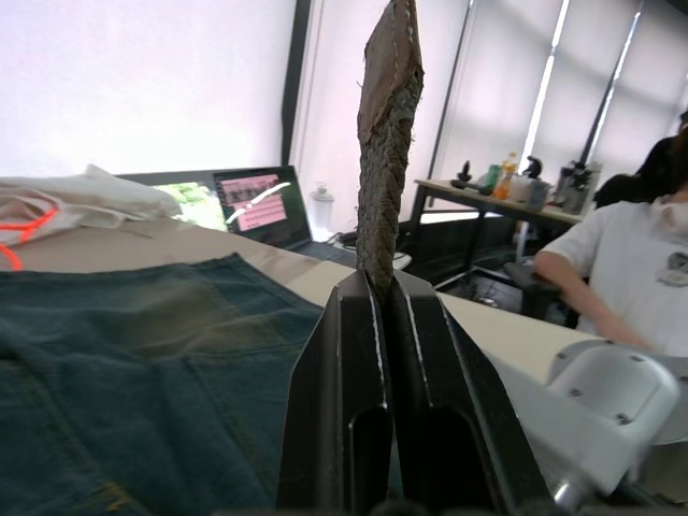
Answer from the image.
**Question:** what is distance of pixel <635, 374> to the camera
Roughly is fine. Say it as you would aloud.
**Answer:** eight inches

**Question:** Is pixel <128, 428> farther from the camera than pixel <160, 31>? Write 1 for yes and 0 for no.
**Answer:** 0

**Question:** Estimate how far from the lens pixel <636, 238> is. Roughly is fine. Say it as you would aloud.
**Answer:** thirty-seven inches

**Question:** What is the distance between the camera and pixel <297, 88>? Roughly is fine. Say it as you would aloud.
**Answer:** fifty-three inches

**Question:** How much larger is the depth of pixel <264, 195> than that of pixel <558, 374>? Roughly is fine. Say it as you would aloud.
**Answer:** thirty-four inches

**Question:** How far is pixel <636, 238> to pixel <128, 428>? Roughly is fine. Say it as you would aloud.
**Answer:** forty-two inches

